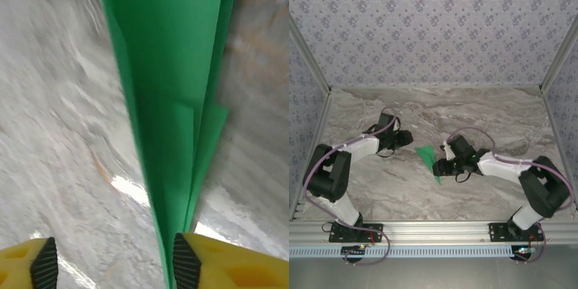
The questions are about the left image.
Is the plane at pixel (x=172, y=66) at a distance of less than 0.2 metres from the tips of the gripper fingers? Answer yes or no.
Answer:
yes
